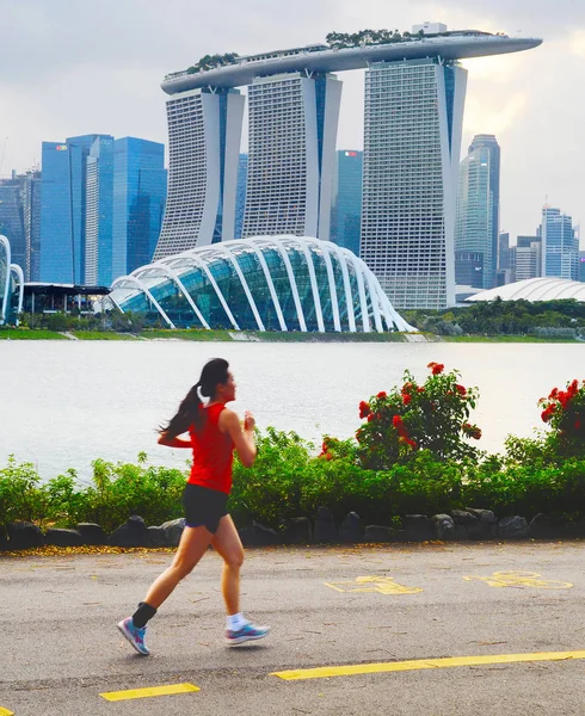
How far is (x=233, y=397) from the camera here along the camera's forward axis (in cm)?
822

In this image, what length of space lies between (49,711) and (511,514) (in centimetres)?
801

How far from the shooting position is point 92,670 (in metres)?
7.45

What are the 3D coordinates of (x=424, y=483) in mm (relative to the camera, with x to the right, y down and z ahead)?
(1475, 1408, 13375)

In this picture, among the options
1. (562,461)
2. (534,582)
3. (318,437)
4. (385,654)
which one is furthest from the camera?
(318,437)

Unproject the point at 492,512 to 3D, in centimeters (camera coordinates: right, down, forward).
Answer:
(225, 174, 1344)

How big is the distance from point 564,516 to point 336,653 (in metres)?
6.37

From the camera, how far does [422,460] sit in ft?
47.4

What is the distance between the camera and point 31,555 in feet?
38.3

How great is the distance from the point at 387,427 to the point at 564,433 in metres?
2.48

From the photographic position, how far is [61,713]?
6605mm

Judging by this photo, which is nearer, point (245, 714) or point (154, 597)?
point (245, 714)

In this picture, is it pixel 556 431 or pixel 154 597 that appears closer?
pixel 154 597

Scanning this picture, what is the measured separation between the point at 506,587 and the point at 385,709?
144 inches

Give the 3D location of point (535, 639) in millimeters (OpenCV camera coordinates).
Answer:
(1701, 1969, 8375)

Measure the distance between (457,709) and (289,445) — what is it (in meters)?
8.79

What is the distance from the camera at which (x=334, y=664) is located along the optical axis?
7.68 m

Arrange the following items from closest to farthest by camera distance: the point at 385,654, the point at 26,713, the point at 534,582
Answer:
the point at 26,713
the point at 385,654
the point at 534,582

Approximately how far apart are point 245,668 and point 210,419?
165 centimetres

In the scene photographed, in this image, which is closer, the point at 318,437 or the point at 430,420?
the point at 430,420

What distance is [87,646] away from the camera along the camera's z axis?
8000mm

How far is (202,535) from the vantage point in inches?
318

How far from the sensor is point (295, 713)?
6719 mm
